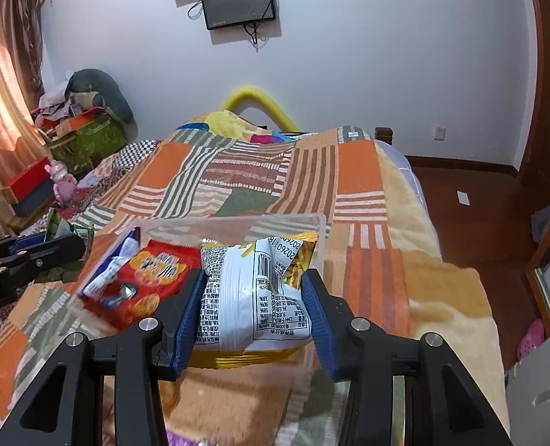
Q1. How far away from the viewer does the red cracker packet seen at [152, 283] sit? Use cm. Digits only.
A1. 21.0

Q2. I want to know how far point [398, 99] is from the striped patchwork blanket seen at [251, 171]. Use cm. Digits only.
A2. 125.1

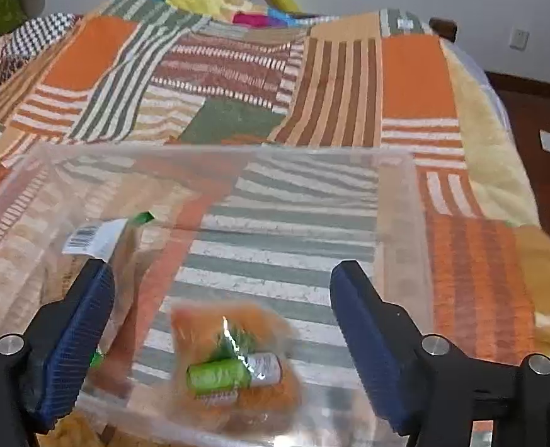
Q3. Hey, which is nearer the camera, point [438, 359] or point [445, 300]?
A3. point [438, 359]

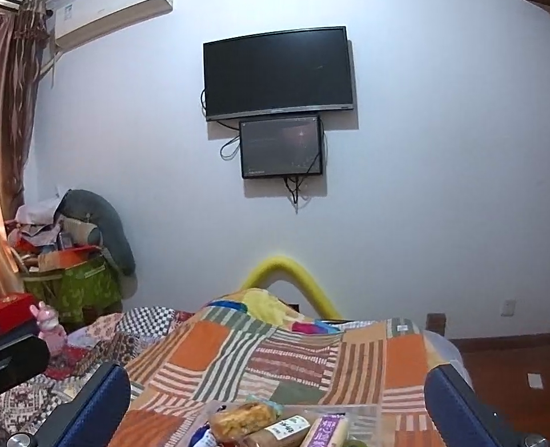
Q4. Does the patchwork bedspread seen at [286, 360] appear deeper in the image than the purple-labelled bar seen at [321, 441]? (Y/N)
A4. Y

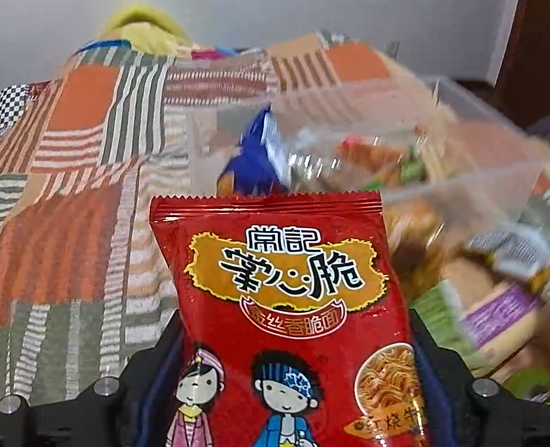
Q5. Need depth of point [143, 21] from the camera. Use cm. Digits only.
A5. 128.1

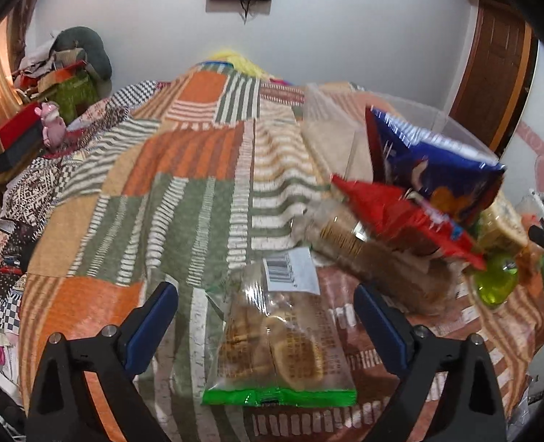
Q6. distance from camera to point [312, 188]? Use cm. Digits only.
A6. 21.6

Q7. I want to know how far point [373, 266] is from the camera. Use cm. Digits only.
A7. 13.4

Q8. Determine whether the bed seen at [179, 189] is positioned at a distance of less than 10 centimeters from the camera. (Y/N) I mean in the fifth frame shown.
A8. N

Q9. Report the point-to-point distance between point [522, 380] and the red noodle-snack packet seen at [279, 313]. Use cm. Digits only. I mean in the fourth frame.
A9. 14.3

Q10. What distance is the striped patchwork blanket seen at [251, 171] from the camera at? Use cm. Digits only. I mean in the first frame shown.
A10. 59.8

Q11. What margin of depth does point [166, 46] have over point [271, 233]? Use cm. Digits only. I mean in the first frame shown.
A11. 93.9

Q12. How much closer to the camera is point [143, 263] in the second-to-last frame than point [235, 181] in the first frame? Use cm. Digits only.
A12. 29.8

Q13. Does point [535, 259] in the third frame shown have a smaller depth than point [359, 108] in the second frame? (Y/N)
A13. N

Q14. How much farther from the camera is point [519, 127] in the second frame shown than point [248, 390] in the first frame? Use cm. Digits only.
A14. 111.7

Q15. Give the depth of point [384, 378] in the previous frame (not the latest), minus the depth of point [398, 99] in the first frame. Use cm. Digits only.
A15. -121.7

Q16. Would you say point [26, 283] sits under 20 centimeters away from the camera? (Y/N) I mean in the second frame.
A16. N

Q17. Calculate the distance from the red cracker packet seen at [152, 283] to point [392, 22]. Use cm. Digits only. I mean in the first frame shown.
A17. 161.6

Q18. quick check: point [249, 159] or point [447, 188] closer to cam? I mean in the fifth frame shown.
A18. point [447, 188]

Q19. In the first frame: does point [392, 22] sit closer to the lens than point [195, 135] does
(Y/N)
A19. N

